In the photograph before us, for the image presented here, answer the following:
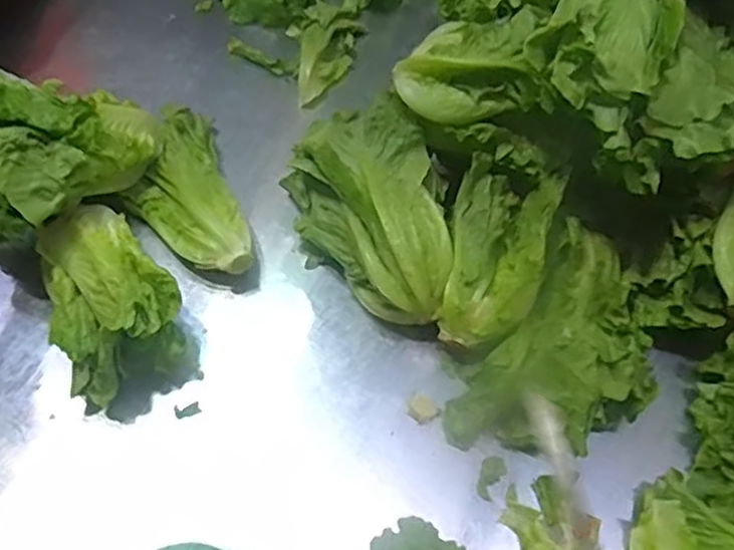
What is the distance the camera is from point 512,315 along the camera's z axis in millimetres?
524

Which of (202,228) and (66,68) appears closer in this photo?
(202,228)

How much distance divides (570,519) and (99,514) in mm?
332

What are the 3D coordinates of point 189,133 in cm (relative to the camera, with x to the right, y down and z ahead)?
(-16.3, -13.0, 65.2)

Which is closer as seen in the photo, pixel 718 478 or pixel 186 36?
pixel 718 478

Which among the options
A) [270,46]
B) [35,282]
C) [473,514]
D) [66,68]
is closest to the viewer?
[473,514]

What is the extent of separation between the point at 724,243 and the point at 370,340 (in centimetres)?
29.0

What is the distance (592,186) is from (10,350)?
499mm

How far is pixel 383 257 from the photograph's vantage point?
1.809ft

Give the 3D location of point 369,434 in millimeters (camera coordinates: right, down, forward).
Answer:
(2, 120, 535)

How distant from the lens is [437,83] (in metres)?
0.570

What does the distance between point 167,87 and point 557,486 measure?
52.3 cm

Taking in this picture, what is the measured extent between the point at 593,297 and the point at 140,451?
365mm

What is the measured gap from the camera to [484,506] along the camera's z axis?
19.81 inches

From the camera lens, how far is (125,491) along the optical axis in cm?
51.4

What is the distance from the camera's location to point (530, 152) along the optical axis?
58.9cm

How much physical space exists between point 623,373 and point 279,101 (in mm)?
428

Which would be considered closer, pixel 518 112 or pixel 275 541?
pixel 275 541

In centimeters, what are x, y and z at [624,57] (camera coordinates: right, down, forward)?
(18.4, -15.5, 50.7)

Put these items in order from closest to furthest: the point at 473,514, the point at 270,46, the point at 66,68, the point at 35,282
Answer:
1. the point at 473,514
2. the point at 35,282
3. the point at 66,68
4. the point at 270,46

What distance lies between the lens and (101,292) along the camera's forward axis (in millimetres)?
504

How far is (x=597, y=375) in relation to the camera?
0.515 meters

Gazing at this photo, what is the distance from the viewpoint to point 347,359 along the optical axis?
56.6 centimetres
